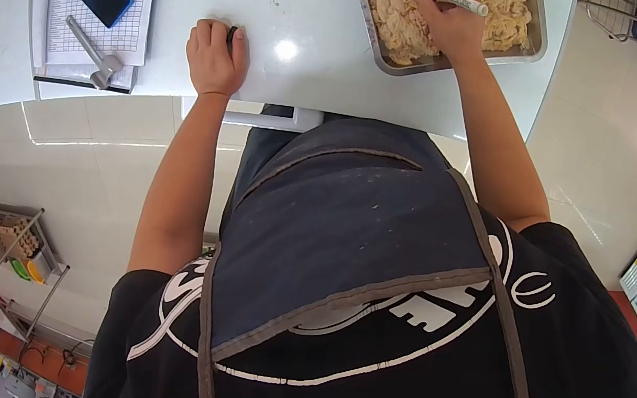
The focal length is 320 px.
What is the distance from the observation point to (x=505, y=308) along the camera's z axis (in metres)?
0.147

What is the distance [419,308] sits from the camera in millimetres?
171

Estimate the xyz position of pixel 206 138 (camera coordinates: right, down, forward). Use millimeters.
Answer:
(-166, -92, 455)

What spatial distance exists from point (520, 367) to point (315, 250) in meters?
0.140

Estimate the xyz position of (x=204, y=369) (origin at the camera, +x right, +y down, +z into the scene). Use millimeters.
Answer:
(-67, 97, 159)

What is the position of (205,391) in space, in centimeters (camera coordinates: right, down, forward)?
(-6.6, 10.8, 15.1)

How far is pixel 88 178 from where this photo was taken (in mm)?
1713

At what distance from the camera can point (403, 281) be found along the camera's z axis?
0.151 meters

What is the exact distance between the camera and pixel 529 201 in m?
0.374

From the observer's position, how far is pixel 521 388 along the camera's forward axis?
0.120 metres

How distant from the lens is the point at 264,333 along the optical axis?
0.517ft

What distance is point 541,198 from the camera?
0.372 metres

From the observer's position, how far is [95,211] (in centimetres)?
187.4
